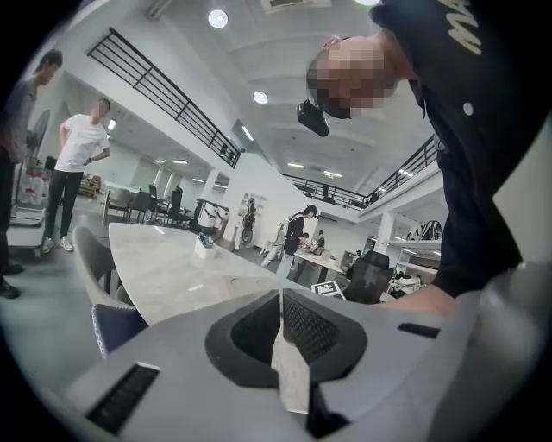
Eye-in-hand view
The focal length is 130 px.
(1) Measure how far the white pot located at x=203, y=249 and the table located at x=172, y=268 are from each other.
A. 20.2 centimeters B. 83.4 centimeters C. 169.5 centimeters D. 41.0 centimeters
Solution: A. 20.2 centimeters
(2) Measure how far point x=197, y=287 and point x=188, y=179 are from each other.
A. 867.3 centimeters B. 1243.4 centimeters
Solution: A. 867.3 centimeters
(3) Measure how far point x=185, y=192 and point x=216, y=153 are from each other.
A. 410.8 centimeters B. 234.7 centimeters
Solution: A. 410.8 centimeters
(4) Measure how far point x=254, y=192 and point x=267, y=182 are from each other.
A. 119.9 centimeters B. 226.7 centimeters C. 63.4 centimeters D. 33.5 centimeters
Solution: C. 63.4 centimeters
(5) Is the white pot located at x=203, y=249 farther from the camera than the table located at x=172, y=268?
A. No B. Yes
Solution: B. Yes
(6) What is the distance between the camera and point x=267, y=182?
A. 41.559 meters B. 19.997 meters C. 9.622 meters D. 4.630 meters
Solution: D. 4.630 meters
